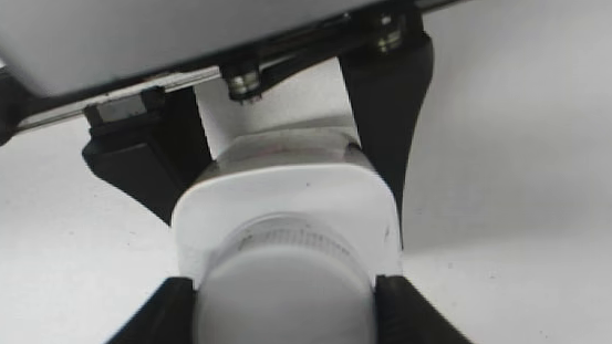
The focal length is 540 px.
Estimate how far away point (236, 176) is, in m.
0.127
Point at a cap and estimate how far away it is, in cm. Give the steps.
Pixel: (283, 330)
Endpoints: (195, 315), (373, 315)
Apparent size = 373 − 195 = 178 px
True size ≈ 3.5 cm
Depth = focal length × true size / apparent size = 540 × 3.5 / 178 = 10.6 cm
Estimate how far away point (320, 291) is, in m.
0.105
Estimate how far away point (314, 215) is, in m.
0.125
